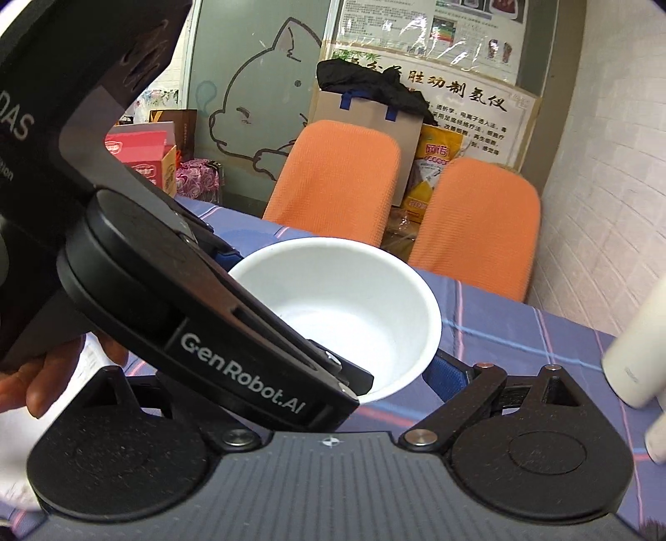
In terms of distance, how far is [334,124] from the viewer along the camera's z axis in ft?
2.870

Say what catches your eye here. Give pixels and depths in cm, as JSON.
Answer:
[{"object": "white bowl", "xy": [354, 316], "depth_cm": 17.4}]

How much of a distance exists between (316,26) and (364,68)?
0.368 m

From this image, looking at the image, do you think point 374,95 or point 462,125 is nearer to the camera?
point 374,95

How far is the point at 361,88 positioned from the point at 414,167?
14.76 inches

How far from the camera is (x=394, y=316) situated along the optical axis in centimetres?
15.9

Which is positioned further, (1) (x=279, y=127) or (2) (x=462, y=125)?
(1) (x=279, y=127)

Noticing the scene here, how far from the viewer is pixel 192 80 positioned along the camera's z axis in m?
1.418

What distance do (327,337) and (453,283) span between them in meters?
0.372

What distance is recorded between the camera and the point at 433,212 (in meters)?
0.854

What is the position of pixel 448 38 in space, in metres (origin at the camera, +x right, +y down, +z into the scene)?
(0.472, -0.949, 0.936)

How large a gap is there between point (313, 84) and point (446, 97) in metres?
0.609

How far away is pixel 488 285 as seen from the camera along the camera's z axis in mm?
859

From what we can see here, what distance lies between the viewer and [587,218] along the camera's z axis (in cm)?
69.5

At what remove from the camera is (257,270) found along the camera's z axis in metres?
0.165

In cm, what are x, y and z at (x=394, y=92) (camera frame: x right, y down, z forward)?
(22.6, -65.5, 98.9)

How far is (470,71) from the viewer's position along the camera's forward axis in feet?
3.203

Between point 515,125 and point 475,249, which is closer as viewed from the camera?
point 475,249
